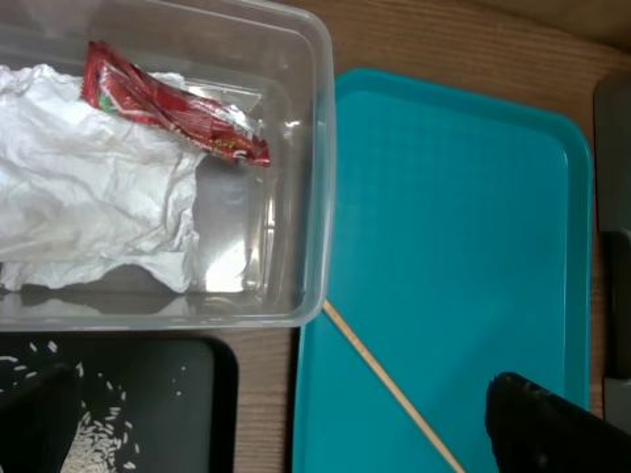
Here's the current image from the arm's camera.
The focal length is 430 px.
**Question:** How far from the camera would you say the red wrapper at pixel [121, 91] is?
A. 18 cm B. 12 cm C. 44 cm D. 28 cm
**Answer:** D.

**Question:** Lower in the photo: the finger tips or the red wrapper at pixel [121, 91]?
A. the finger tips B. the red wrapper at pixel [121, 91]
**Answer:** A.

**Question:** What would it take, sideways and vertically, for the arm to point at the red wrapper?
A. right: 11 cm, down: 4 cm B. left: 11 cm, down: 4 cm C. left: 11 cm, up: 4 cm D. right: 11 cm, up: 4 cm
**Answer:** C.

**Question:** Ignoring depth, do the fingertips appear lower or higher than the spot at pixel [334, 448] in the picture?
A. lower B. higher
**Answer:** B.

